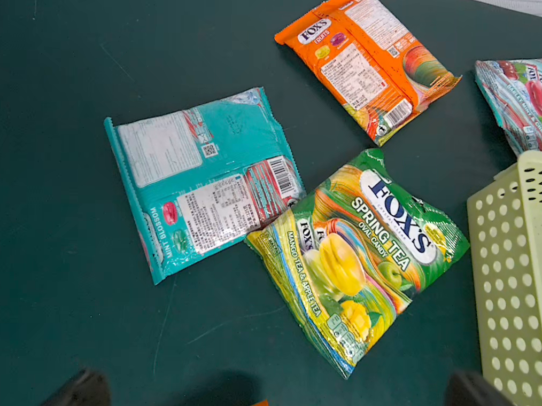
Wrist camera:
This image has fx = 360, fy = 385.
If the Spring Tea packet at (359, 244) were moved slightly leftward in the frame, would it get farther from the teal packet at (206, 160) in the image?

no

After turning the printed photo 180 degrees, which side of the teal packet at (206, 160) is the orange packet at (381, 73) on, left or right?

left

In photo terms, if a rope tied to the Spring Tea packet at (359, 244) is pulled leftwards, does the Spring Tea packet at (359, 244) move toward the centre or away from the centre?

toward the centre

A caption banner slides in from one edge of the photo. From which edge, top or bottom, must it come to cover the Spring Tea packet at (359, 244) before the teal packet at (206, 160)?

bottom

